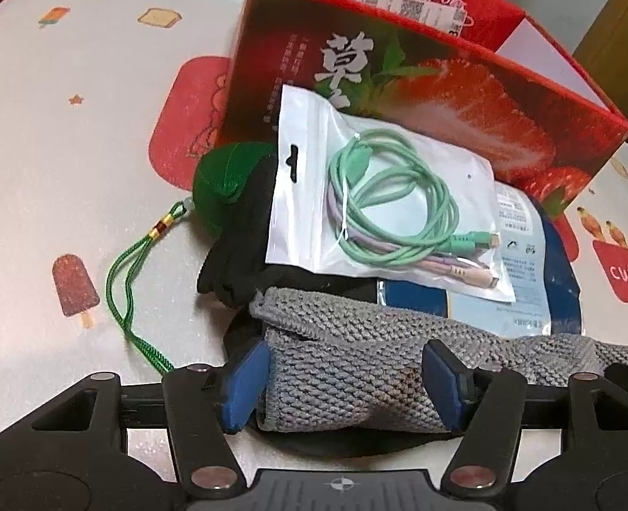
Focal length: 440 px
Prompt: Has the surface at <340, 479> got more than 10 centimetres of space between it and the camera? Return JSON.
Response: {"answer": false}

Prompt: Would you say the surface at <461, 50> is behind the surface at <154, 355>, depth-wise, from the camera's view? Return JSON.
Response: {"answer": true}

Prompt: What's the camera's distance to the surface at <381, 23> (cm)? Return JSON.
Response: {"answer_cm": 21.4}

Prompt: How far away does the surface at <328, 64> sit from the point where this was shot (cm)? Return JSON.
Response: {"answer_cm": 23.4}

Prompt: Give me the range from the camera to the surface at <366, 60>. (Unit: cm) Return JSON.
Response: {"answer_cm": 23.2}

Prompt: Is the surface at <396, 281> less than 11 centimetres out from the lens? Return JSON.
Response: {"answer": false}

